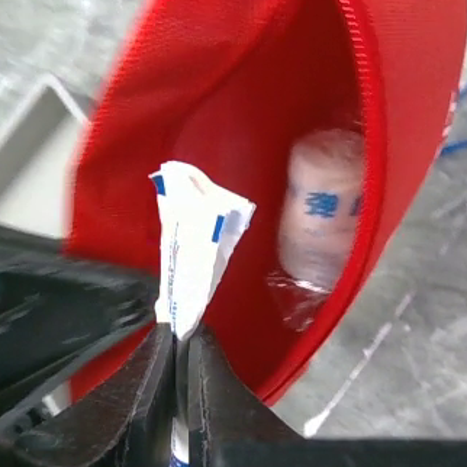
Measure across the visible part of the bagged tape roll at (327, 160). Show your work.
Real size ≈ 5.1 cm
Opposite edges: (310, 285), (332, 130)
Apparent size = √((332 − 310)² + (285 − 130)²) = 157 px
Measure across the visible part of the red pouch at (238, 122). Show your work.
Real size ≈ 7.7 cm
Opposite edges: (119, 64), (408, 206)
Apparent size = √((408 − 119)² + (206 − 64)²) = 322 px
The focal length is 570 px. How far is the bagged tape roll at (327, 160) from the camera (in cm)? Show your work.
Depth = focal length × real size / apparent size = 570 × 5.1 / 157 = 18.5 cm
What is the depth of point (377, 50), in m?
0.120
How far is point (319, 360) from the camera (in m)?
0.323
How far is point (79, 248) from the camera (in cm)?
15.9
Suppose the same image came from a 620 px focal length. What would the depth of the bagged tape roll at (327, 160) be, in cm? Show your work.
Depth = focal length × real size / apparent size = 620 × 5.1 / 157 = 20.1 cm
